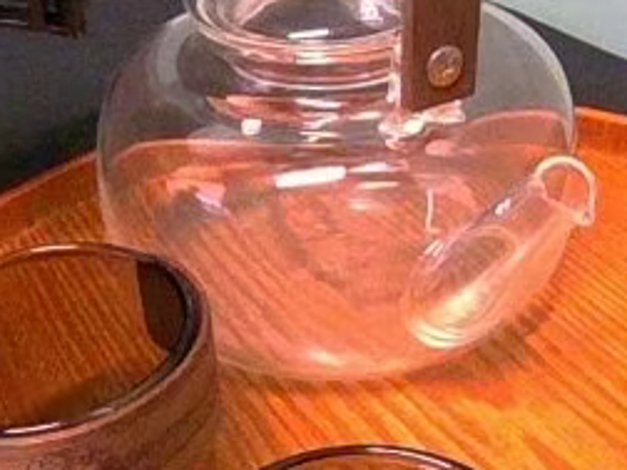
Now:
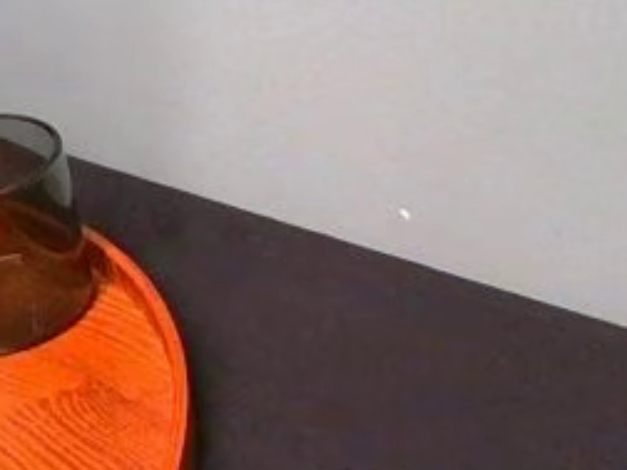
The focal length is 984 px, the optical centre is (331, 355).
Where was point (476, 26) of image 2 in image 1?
out of view
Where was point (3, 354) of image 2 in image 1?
out of view
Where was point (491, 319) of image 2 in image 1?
out of view
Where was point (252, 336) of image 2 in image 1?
out of view
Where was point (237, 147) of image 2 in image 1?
out of view
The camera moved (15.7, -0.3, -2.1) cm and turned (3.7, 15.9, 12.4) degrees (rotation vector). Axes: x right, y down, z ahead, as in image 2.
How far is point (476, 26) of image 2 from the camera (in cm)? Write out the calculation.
In image 1: out of view, so can't triangulate
Estimated depth ≈ 32.8 cm
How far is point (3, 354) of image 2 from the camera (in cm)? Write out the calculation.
In image 1: out of view, so can't triangulate
Estimated depth ≈ 33.8 cm
